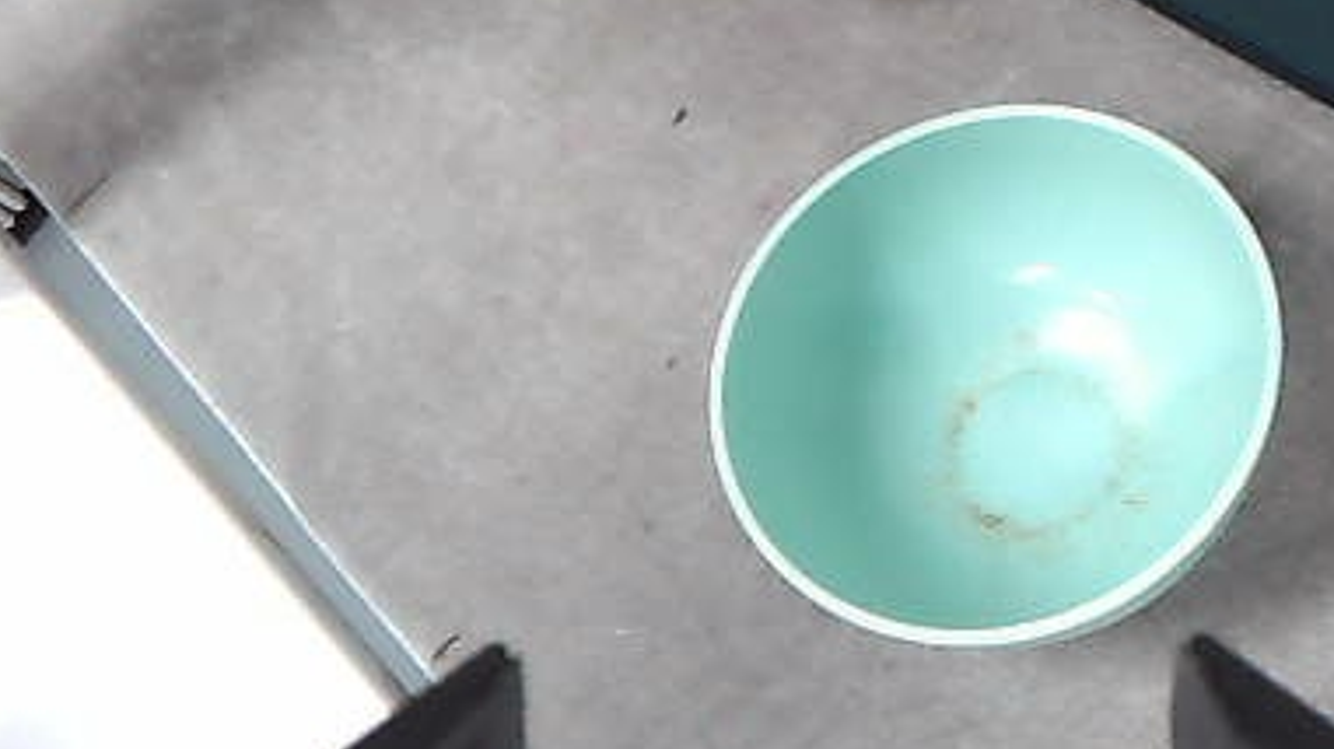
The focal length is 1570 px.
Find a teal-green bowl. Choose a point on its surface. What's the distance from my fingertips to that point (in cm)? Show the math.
Where the fingertips would meet: at (852, 692), depth ≈ 12.3 cm
Teal-green bowl: at (996, 372), depth ≈ 38.1 cm
Forward = object depth − fingertip depth = 38.1 − 12.3 = 25.8 cm
Right of the fingertips ≈ 3.7 cm
Down from the fingertips ≈ -1.5 cm
Distance = √(forward² + right² + down²) = √(25.8² + 3.7² + (-1.5)²) = 26.1 cm
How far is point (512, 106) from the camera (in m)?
0.473
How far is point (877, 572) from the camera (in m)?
0.333
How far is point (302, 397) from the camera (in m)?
0.451
